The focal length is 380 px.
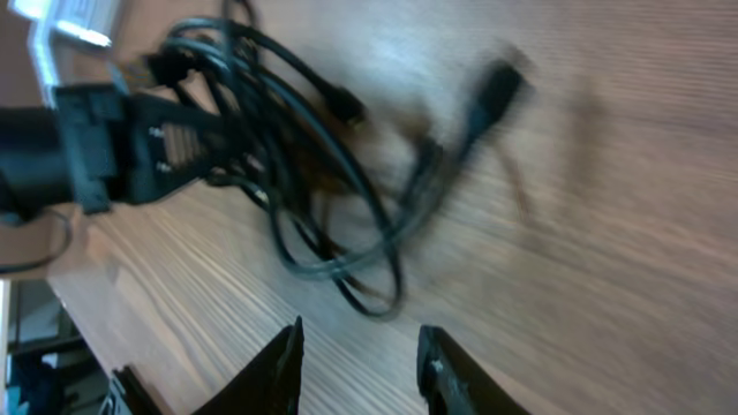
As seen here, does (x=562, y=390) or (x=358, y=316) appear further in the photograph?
(x=358, y=316)

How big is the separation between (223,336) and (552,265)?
0.294m

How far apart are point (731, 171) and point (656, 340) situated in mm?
72

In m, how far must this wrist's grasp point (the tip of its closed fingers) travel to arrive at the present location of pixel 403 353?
0.145

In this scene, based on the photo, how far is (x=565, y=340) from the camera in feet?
0.569

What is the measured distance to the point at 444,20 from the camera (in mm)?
209

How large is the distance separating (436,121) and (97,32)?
197mm

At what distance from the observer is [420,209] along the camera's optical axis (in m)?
0.219

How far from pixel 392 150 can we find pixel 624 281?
0.136m

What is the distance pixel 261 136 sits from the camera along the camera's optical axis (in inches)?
9.12

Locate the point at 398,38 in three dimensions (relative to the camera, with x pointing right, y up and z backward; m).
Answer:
(0.020, 0.103, -0.228)

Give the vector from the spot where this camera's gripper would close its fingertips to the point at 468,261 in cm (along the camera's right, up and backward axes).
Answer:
(5.6, 0.5, -10.7)

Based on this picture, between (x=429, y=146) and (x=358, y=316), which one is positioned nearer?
(x=429, y=146)

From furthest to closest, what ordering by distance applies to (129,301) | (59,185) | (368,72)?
1. (129,301)
2. (368,72)
3. (59,185)

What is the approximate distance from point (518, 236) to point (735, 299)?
0.263 feet

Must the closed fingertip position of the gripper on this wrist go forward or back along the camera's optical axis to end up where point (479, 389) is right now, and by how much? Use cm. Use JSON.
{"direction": "back", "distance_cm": 3.2}

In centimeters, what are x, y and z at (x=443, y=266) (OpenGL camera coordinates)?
(4.4, -3.4, -21.1)

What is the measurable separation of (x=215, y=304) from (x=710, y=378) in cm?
34.9

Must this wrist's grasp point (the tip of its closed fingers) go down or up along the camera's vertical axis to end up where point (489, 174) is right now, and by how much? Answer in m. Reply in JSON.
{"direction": "up", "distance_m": 0.051}

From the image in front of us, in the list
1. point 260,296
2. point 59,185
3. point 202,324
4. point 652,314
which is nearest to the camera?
point 652,314

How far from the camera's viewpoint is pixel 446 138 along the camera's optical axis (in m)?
0.209

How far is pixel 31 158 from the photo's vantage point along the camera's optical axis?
188 millimetres

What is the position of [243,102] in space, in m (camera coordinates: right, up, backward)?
(-0.072, 0.062, -0.221)

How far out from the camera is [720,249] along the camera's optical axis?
14.1cm

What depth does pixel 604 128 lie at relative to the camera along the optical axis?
0.163 meters

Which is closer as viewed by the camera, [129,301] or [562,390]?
[562,390]

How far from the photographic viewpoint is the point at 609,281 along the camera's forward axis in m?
0.163
